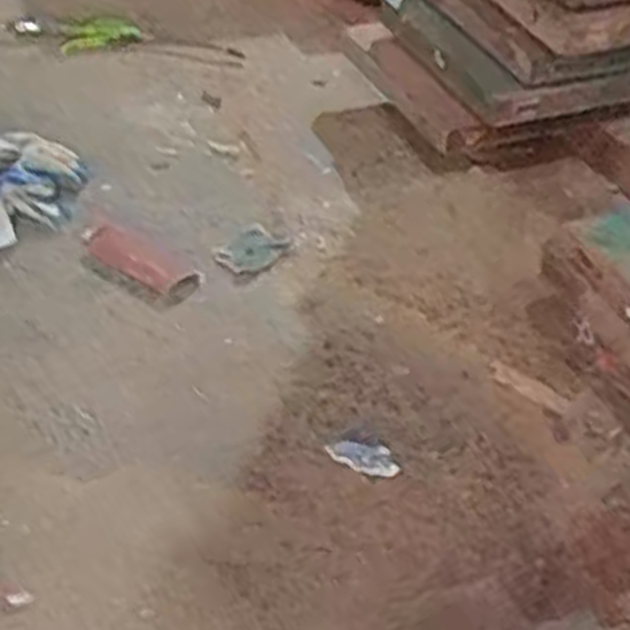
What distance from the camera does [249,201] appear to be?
1138 millimetres

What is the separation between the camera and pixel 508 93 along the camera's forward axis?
1.108 m

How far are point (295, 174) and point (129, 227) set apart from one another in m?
0.229

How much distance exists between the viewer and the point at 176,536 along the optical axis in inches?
30.57

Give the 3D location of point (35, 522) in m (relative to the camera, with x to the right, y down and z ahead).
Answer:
(-0.231, 0.171, 0.767)

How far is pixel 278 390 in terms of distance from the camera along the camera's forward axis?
3.022ft

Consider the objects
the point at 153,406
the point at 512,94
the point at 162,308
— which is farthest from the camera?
the point at 512,94

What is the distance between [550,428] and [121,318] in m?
0.440

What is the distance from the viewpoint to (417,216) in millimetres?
1160

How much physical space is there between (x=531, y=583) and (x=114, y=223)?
0.588 metres

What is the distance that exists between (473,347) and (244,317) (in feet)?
0.786

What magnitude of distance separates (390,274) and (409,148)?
230 millimetres

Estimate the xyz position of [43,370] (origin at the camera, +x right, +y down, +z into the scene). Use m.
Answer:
(-0.257, 0.052, 0.885)

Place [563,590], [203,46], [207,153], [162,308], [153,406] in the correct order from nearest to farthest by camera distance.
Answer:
[563,590], [153,406], [162,308], [207,153], [203,46]

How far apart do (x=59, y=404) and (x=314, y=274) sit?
327mm

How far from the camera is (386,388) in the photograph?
93.7 centimetres

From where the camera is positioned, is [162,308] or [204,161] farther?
[204,161]

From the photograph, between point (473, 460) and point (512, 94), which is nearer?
point (473, 460)

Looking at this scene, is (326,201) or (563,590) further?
(326,201)

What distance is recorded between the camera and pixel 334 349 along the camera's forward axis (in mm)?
971

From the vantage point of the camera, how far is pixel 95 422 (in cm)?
85.7

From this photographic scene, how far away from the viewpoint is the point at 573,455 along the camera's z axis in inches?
35.89

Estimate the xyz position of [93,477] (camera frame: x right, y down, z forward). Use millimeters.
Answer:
(-193, 141, 810)
